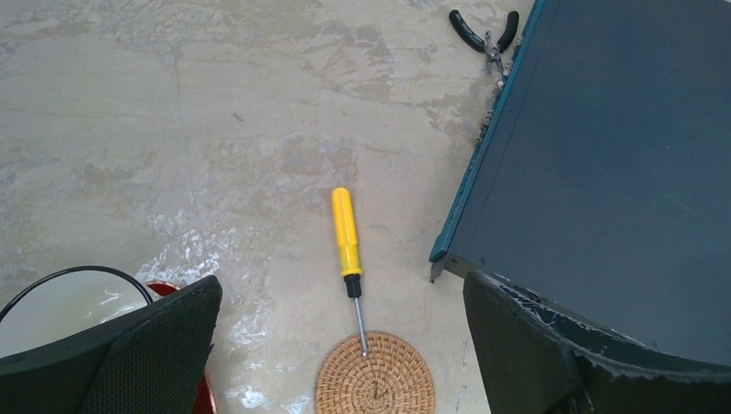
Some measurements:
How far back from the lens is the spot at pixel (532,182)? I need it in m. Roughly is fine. Looks like 0.35 m.
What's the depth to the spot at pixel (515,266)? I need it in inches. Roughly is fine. I'd estimate 13 in.
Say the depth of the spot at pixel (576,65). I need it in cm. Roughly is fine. It's roughly 41 cm from the lens.
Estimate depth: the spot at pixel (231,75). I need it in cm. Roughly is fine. Roughly 40 cm.
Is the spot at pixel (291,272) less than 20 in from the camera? Yes
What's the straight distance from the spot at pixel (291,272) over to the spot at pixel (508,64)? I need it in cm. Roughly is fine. Looks like 30 cm.
